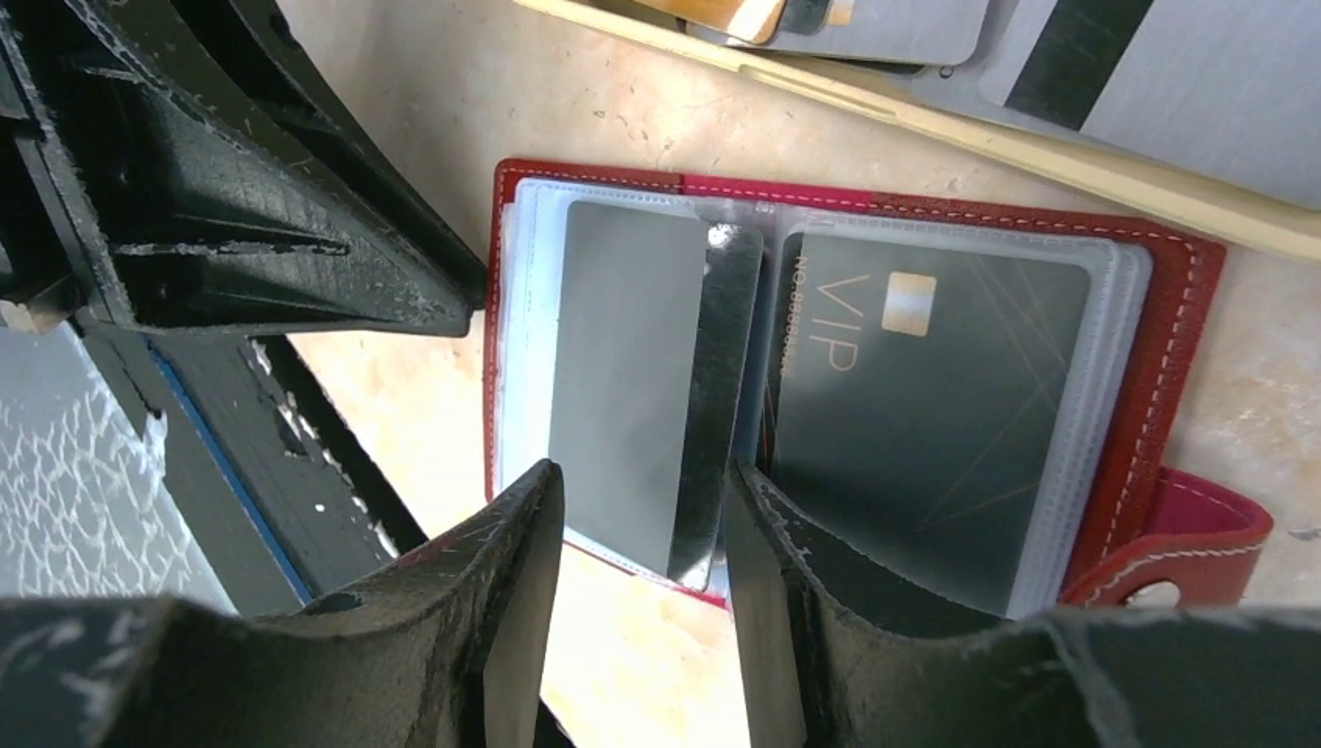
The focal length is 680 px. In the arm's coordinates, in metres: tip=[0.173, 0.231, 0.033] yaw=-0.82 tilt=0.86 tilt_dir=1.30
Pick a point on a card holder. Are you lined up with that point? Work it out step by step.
Card holder: at (1198, 541)
Going straight down, the gripper lands at: (667, 459)
Error right in the picture: about 0.097 m
Error up in the picture: about 0.005 m, ignoring height (the point only appears below the landing spot because of the viewpoint)
Picture right, in the arm's axes = (cos(yaw), sin(yaw)) = (cos(-0.82), sin(-0.82)) = (0.682, -0.731)
Picture up, in the arm's axes = (-sin(yaw), cos(yaw)) = (0.731, 0.682)
Move = error right * picture right + error up * picture up = 0.097 * (0.682, -0.731) + 0.005 * (0.731, 0.682) = (0.070, -0.067) m
Goal = tip + move = (0.173, 0.231) + (0.070, -0.067) = (0.243, 0.164) m
Length of the move = sqrt(0.070^2 + (-0.067)^2) = 0.097 m
Lined up (within 0.02 m)? 0.097 >= 0.02, so no
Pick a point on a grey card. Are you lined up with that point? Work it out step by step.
Grey card: at (929, 338)
Going straight down, the gripper lands at: (667, 459)
Error right in the picture: about 0.056 m
Error up in the picture: about 0.032 m
Picture right, in the arm's axes = (cos(yaw), sin(yaw)) = (cos(-0.82), sin(-0.82)) = (0.682, -0.731)
Picture up, in the arm's axes = (-sin(yaw), cos(yaw)) = (0.731, 0.682)
Move = error right * picture right + error up * picture up = 0.056 * (0.682, -0.731) + 0.032 * (0.731, 0.682) = (0.062, -0.019) m
Goal = tip + move = (0.173, 0.231) + (0.062, -0.019) = (0.235, 0.212) m
Length of the move = sqrt(0.062^2 + (-0.019)^2) = 0.065 m
Lined up (within 0.02 m)? 0.065 >= 0.02, so no
